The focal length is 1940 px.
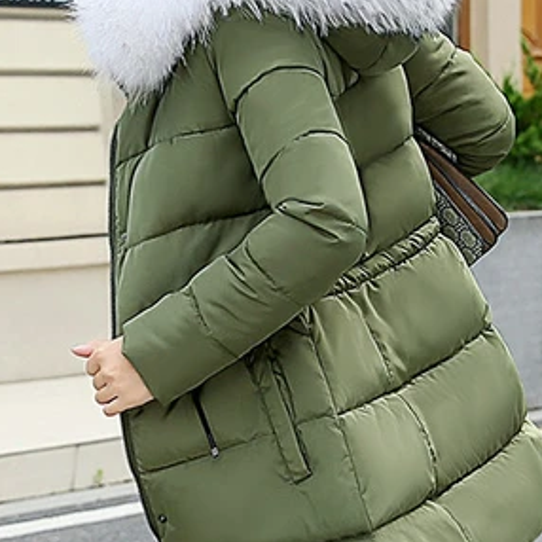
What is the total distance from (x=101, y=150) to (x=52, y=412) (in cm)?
240

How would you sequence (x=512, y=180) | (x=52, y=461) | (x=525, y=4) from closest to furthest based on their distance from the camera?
1. (x=52, y=461)
2. (x=512, y=180)
3. (x=525, y=4)

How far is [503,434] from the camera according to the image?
8.61 ft

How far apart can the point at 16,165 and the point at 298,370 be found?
8.08 metres

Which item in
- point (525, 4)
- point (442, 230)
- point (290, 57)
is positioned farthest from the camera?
point (525, 4)

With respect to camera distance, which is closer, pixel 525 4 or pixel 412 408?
pixel 412 408

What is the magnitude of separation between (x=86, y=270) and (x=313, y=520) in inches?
325

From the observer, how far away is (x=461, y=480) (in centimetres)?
252

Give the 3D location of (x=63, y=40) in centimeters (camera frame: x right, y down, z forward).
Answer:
(-112, -125, 1053)

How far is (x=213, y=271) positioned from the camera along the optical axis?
2.29 m

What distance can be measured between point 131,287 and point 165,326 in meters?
0.12

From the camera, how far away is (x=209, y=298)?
228 centimetres

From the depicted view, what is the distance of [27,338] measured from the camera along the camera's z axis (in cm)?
1021

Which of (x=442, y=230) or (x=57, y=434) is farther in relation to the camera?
(x=57, y=434)

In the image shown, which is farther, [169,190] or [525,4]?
[525,4]

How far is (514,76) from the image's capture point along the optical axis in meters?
13.4

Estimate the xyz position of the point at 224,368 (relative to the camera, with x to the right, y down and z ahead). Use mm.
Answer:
(-56, 118, 2345)

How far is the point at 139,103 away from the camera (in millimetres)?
2456

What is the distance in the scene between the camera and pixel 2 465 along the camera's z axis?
24.4ft

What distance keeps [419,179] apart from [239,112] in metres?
0.34

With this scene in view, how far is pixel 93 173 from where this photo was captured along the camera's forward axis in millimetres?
10617

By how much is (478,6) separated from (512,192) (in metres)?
3.66

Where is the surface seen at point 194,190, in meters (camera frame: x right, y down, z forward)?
(-0.09, -0.10, 2.37)
